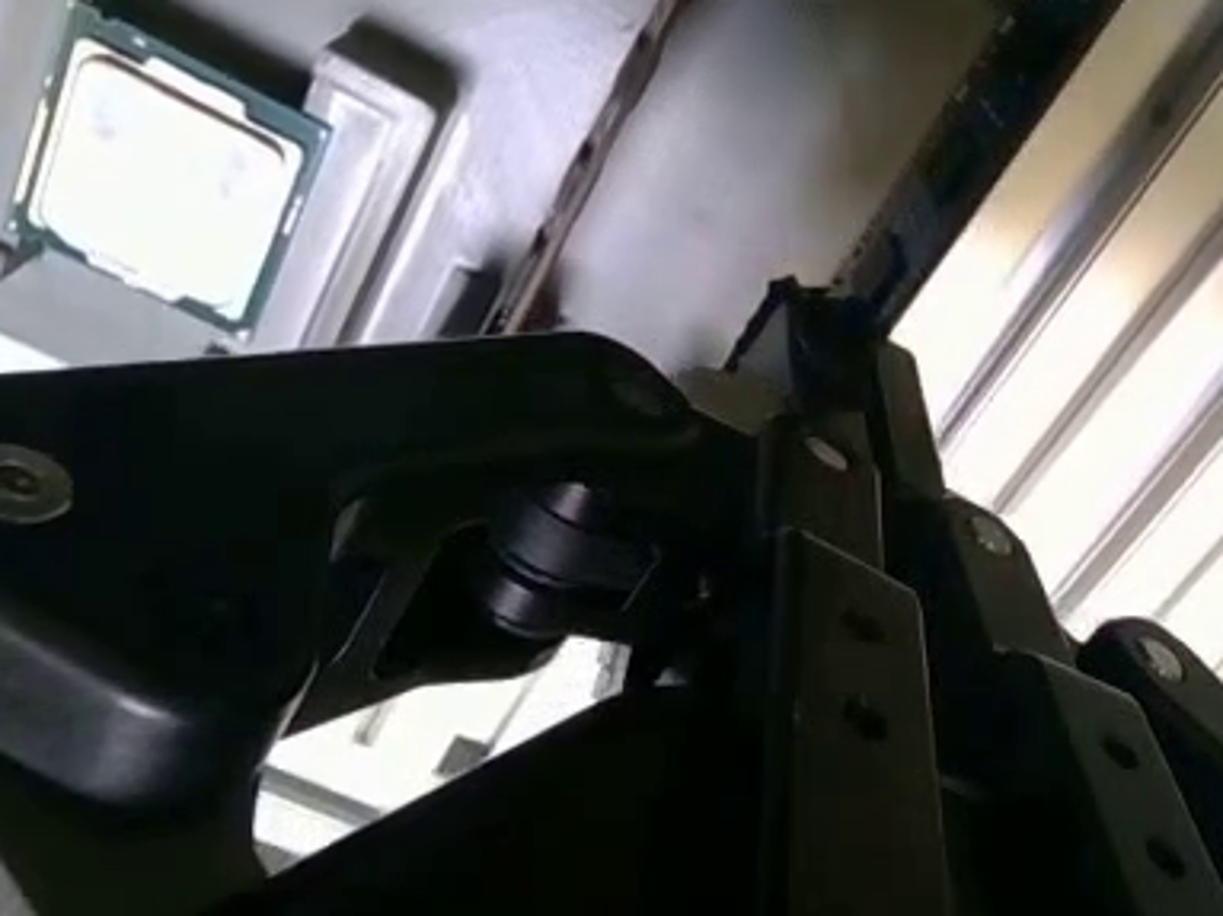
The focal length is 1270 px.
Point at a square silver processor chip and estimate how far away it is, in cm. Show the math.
Position in the image: (167, 173)
Edges: (39, 123), (296, 221)
Apparent size = √((296 − 39)² + (221 − 123)²) = 275 px
Actual size ≈ 3.7 cm
Depth = focal length × actual size / apparent size = 1270 × 3.7 / 275 = 17.1 cm
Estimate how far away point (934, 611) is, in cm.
11.3
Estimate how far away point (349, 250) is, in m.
0.186
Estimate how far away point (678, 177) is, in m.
0.189
